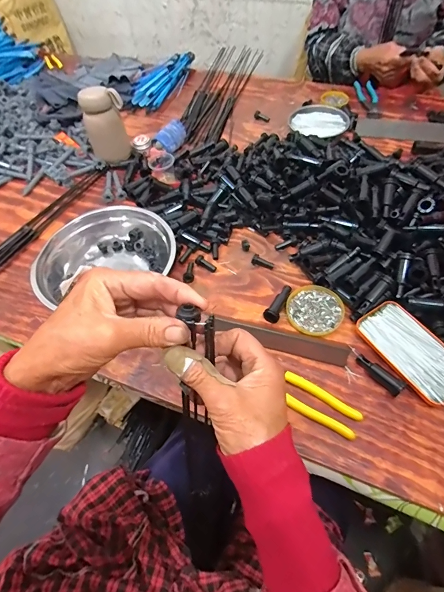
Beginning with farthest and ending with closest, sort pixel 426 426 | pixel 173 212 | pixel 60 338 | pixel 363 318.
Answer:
1. pixel 173 212
2. pixel 363 318
3. pixel 426 426
4. pixel 60 338

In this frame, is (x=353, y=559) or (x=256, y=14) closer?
(x=353, y=559)

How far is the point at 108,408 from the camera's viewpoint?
3.639ft

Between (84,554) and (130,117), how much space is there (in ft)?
3.032

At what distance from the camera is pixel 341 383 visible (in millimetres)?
474

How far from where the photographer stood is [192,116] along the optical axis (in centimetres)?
87.0

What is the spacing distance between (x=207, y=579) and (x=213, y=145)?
764mm

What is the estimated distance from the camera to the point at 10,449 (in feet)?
0.931

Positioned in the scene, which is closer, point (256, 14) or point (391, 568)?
point (391, 568)

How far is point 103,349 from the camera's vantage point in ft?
0.810

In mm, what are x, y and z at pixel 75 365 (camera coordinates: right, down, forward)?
(-105, 50, 251)

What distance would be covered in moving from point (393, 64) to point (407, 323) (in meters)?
0.822

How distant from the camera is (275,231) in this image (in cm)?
62.6

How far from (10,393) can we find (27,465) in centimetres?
9.4

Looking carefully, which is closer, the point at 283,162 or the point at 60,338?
the point at 60,338

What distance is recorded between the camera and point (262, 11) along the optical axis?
1.547 meters

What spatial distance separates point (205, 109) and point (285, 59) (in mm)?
1053

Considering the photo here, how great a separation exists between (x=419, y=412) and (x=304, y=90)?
0.853 m

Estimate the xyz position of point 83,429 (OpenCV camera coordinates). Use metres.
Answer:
(-0.470, 0.455, 1.191)

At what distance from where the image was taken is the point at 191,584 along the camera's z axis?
41.9 centimetres

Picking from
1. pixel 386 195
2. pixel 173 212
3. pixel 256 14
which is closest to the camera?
pixel 386 195

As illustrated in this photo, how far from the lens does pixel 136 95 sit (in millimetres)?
906

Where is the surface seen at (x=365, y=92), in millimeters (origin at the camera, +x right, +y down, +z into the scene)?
(365, -517, 890)
